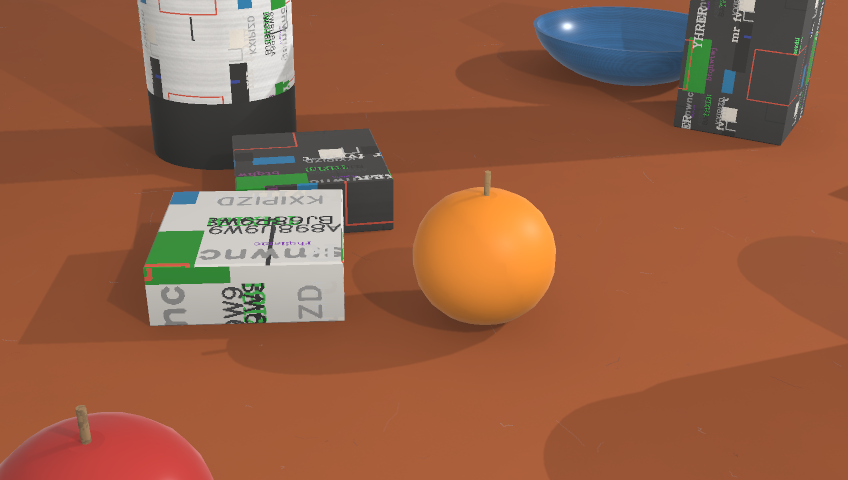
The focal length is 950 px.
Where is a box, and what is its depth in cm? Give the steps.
Location: (321, 170)
Endpoints: (235, 186), (392, 178)
Size in the image = √((392 − 235)² + (186 − 178)²) = 157 px
Real size ≈ 7.7 cm
Depth = focal length × real size ÷ size in the image = 950 × 7.7 ÷ 157 = 46.6 cm
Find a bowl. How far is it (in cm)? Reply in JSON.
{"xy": [616, 35], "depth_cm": 80.9}
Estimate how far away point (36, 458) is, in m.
0.234
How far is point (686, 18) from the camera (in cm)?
79.0
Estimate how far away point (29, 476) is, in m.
0.230
